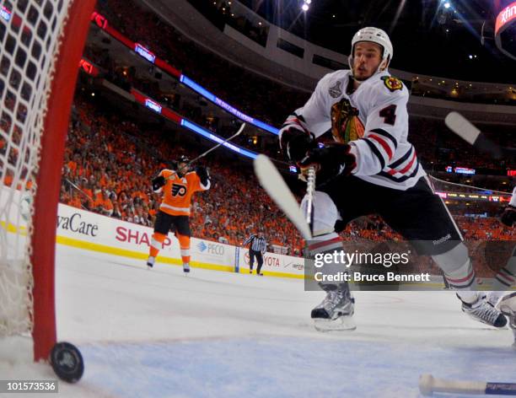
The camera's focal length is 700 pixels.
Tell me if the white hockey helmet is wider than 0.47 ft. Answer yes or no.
Yes.

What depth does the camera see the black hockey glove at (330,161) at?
Maybe 10.4 ft.

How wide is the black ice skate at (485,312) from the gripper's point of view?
Around 0.4 ft, I'd say.

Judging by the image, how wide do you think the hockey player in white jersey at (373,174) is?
About 2.1 ft, judging by the image.

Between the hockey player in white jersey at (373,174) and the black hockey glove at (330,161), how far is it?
About 1.8 ft, straight-line.

